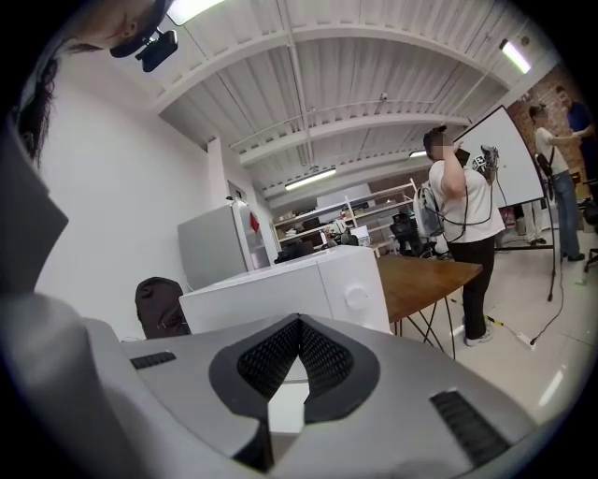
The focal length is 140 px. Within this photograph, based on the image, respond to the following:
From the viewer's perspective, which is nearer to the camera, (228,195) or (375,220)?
(228,195)

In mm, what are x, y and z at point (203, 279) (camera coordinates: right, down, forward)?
(-688, 268, 862)

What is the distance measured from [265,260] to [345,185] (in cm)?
352.4

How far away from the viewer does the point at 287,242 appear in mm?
4178

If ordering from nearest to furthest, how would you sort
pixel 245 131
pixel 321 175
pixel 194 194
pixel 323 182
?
pixel 194 194 < pixel 245 131 < pixel 321 175 < pixel 323 182

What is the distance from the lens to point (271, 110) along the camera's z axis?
1.483 metres

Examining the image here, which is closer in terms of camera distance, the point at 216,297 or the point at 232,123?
the point at 216,297

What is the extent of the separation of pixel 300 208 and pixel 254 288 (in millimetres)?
4457

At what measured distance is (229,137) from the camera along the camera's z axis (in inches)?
66.54

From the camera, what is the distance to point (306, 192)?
3.902 meters

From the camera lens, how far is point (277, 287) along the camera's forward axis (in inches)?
9.54

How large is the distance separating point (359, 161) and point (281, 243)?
10.452 ft

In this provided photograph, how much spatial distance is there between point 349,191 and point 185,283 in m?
4.436

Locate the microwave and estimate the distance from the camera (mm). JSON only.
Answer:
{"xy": [308, 290], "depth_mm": 233}

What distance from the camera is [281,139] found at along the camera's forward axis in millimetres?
2043

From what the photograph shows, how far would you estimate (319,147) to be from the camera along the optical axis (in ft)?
8.439

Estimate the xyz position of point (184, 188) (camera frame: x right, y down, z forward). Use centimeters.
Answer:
(-115.7, -52.4, 112.2)

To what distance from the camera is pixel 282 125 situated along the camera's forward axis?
5.945ft
